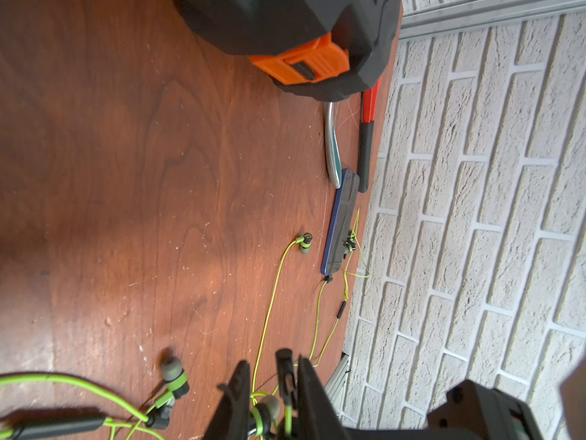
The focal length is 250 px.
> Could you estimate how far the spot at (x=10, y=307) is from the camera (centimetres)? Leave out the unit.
8
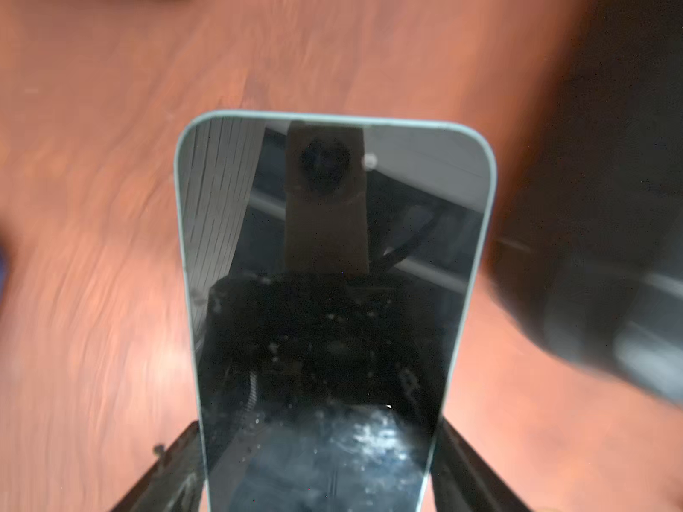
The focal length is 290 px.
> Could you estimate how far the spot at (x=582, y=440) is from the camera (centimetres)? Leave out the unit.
22
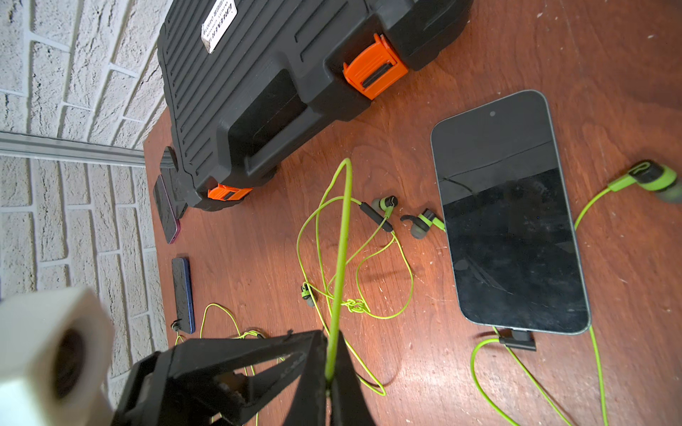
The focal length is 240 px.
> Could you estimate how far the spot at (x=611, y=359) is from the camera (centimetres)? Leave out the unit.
14
